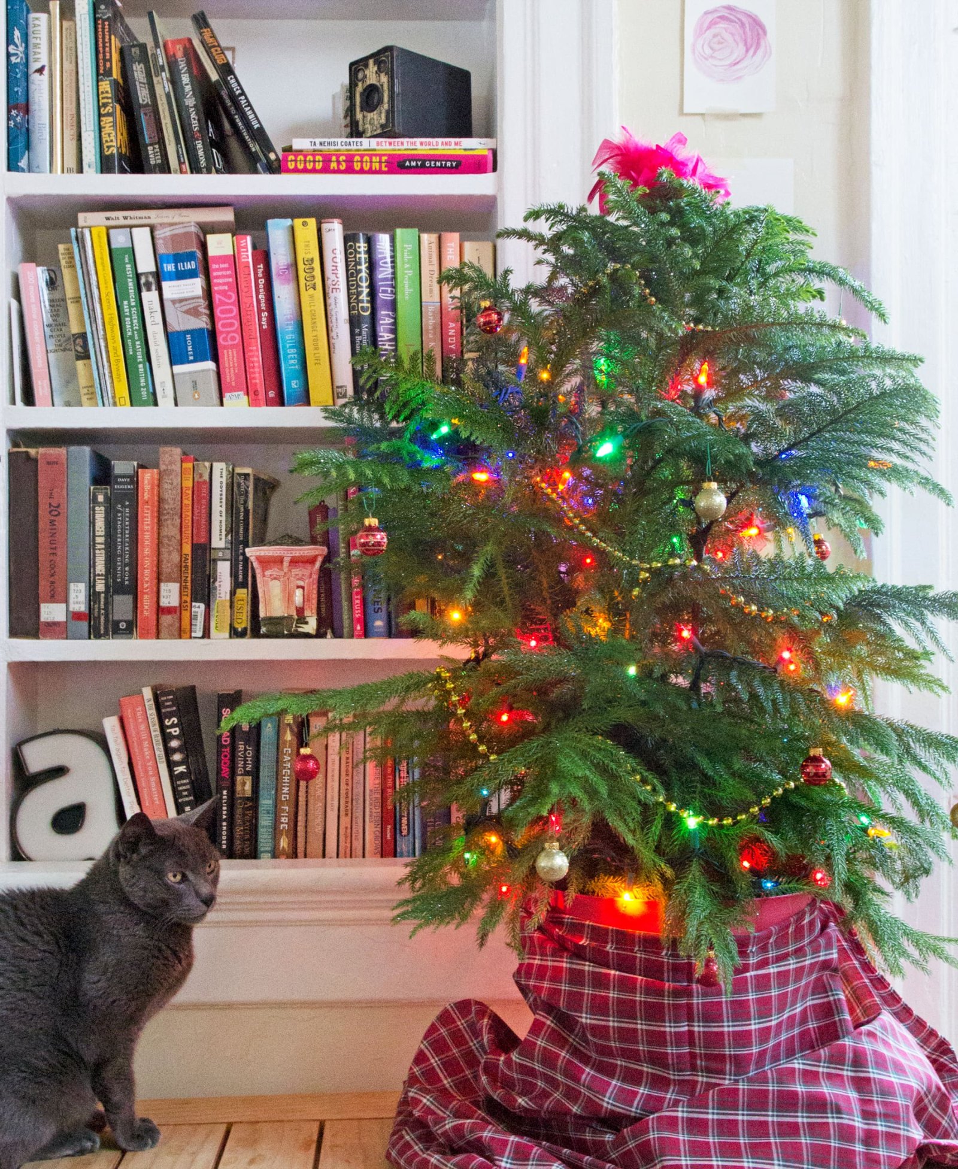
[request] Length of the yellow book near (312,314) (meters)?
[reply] 0.22
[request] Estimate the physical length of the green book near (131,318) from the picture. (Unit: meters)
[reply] 0.22
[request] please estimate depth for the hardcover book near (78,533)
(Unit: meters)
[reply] 1.65
